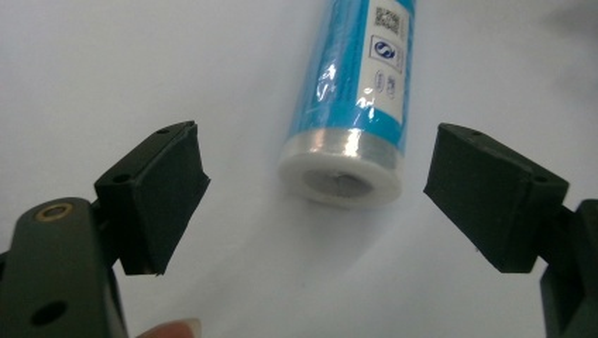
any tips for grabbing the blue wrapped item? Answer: Close the jaws gently on its sides, since the glossy plastic wrapping could slip or tear.
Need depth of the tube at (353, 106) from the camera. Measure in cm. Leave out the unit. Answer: 13.5
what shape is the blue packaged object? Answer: a long cylinder
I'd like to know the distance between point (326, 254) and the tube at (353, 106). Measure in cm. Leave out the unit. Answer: 7.9
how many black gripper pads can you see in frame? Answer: There are two black gripper pads, one on each side.
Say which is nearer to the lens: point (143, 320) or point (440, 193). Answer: point (440, 193)
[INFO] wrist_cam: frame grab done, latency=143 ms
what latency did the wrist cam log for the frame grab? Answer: 143 ms
